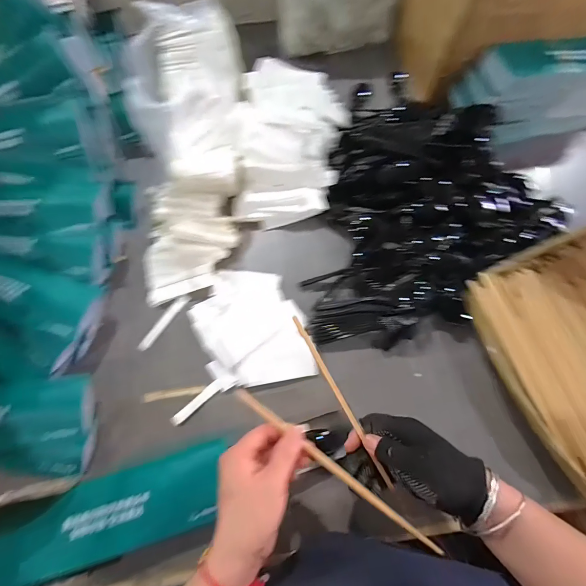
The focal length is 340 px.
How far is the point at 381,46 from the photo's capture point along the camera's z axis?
0.693 meters

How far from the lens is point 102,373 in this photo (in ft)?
1.470

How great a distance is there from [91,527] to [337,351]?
0.348 m

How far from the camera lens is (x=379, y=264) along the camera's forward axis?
50.4 centimetres

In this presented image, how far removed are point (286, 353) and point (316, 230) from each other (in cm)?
20.6

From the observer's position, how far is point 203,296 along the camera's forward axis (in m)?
0.499

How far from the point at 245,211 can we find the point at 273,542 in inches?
16.84

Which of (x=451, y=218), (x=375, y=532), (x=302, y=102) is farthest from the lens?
(x=302, y=102)

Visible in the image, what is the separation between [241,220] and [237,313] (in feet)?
0.521

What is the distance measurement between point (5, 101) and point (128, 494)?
56.9 cm

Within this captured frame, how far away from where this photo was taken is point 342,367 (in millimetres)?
473

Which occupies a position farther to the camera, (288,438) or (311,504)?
(311,504)

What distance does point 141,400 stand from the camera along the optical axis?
1.446 ft

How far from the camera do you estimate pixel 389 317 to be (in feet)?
1.527

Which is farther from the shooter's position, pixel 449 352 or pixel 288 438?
pixel 449 352

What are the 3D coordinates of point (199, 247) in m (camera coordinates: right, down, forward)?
(-0.137, -0.067, 0.492)

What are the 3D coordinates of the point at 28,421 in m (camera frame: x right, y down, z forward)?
(-0.327, 0.159, 0.414)

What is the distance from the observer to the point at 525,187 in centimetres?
56.8

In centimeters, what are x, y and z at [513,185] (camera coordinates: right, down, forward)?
(37.2, -18.1, 56.7)

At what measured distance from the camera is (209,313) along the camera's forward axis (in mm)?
466

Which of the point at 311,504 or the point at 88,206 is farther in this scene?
the point at 88,206

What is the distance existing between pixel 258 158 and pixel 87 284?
31.0 centimetres

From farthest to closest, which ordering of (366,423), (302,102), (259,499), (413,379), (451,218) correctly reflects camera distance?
(302,102) > (451,218) > (413,379) > (366,423) > (259,499)
